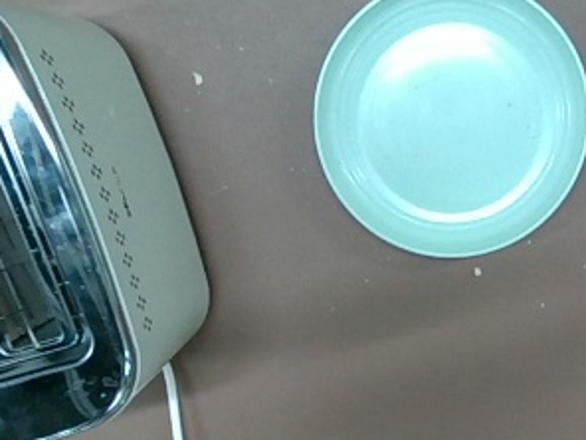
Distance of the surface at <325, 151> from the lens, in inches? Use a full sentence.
The distance from the camera to the surface at <325, 151> is 22.3 in.
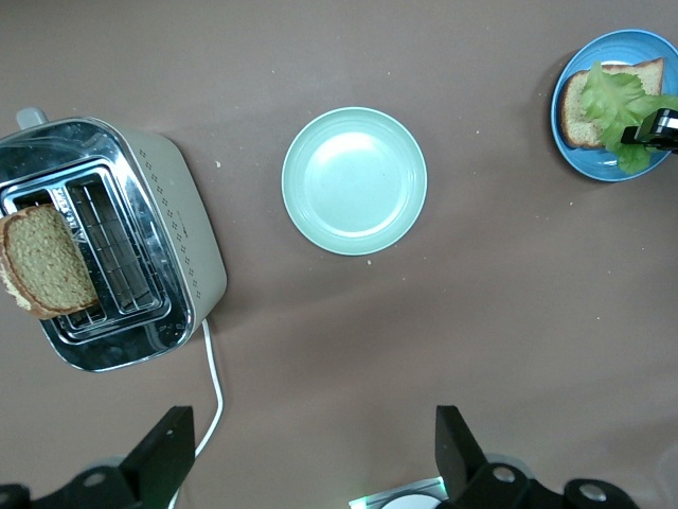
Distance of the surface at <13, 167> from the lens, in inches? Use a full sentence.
The distance from the camera to the surface at <13, 167> is 15.0 in.
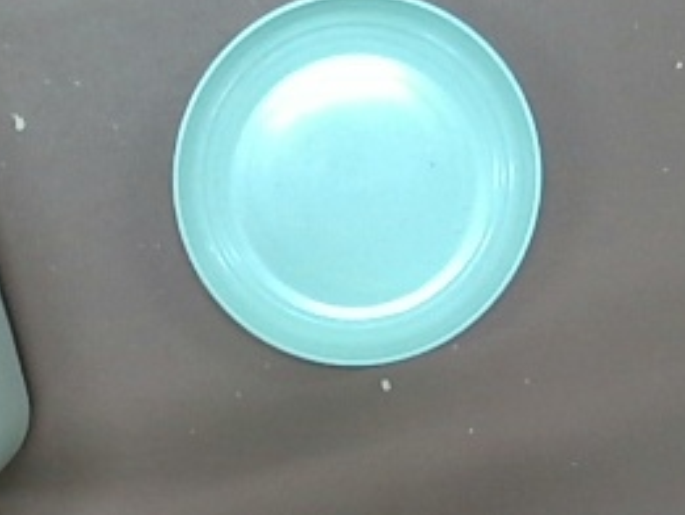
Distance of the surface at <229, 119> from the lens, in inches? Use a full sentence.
The distance from the camera to the surface at <229, 119> is 22.2 in.
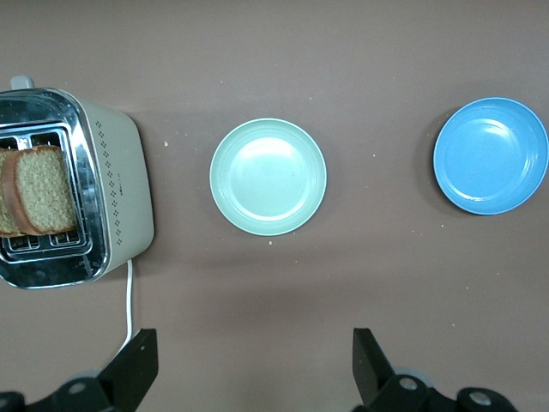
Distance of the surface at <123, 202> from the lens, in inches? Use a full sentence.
The distance from the camera to the surface at <123, 202> is 18.7 in.
